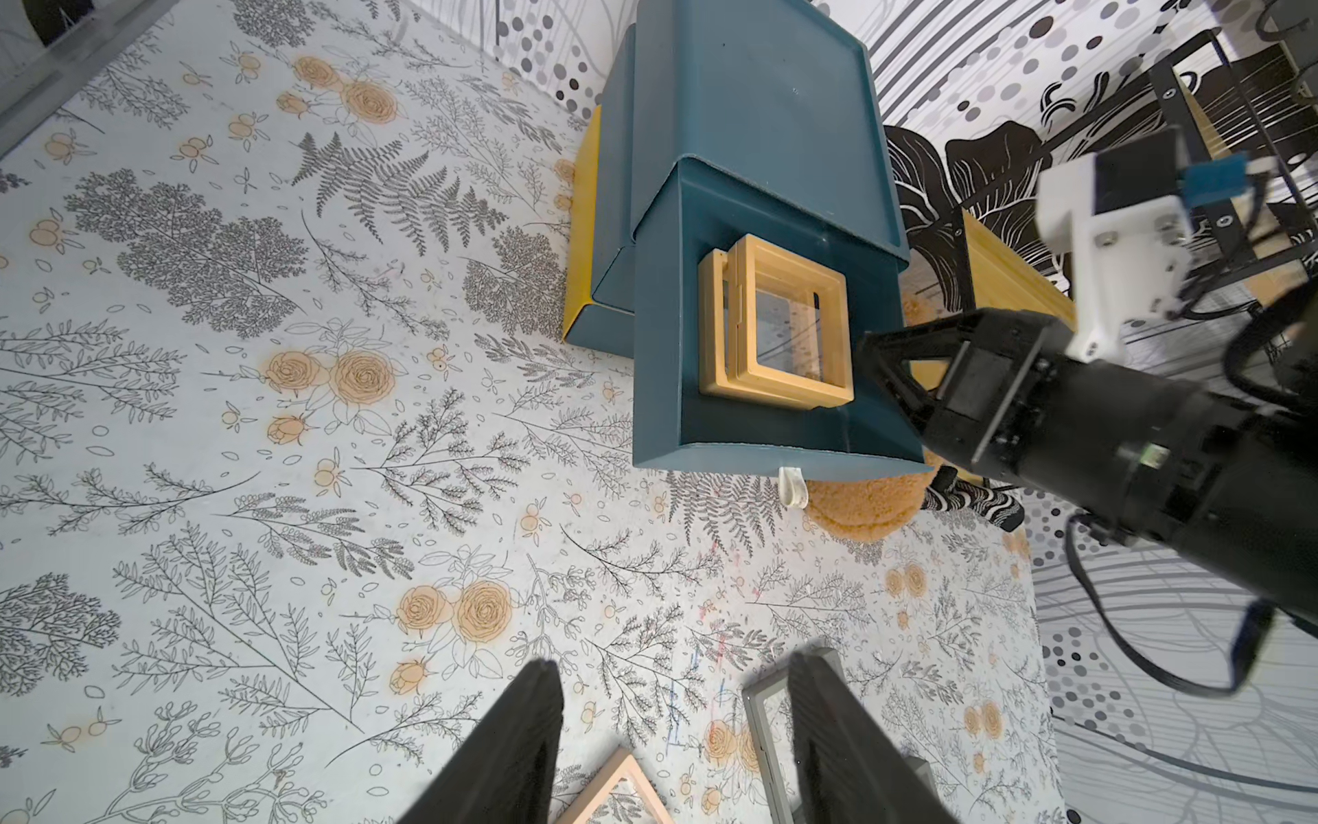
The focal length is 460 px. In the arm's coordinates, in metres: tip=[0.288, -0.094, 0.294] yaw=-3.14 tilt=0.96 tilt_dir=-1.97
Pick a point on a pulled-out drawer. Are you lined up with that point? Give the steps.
Pulled-out drawer: pixel (663, 399)
Spot straight below the gripper: (469, 630)
Offset right in the picture ~ 0.054 m
Offset up in the picture ~ 0.107 m
Picture right, in the arm's axes = (cos(yaw), sin(yaw)) = (cos(-3.14), sin(-3.14)) = (-1.000, -0.002)
Picture up, in the arm's axes = (-sin(yaw), cos(yaw)) = (0.002, -1.000)
Move = offset right * picture right + offset up * picture up = 0.054 * (-1.000, -0.002) + 0.107 * (0.002, -1.000) = (-0.054, -0.107) m
Goal = tip + move = (0.288, -0.094) + (-0.054, -0.107) = (0.234, -0.201) m
Distance to move = sqrt((-0.054)**2 + (-0.107)**2) = 0.120 m
Lined up (within 0.02 m)? 0.120 >= 0.02, so no
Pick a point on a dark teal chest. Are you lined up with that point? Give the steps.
Dark teal chest: pixel (756, 106)
Spot straight below the gripper: (469, 630)
Offset right in the picture ~ 0.099 m
Offset up in the picture ~ 0.292 m
Picture right, in the arm's axes = (cos(yaw), sin(yaw)) = (cos(-3.14), sin(-3.14)) = (-1.000, -0.002)
Picture up, in the arm's axes = (-sin(yaw), cos(yaw)) = (0.002, -1.000)
Move = offset right * picture right + offset up * picture up = 0.099 * (-1.000, -0.002) + 0.292 * (0.002, -1.000) = (-0.098, -0.292) m
Goal = tip + move = (0.288, -0.094) + (-0.098, -0.292) = (0.190, -0.386) m
Distance to move = sqrt((-0.098)**2 + (-0.292)**2) = 0.308 m
Lined up (within 0.02 m)? 0.308 >= 0.02, so no
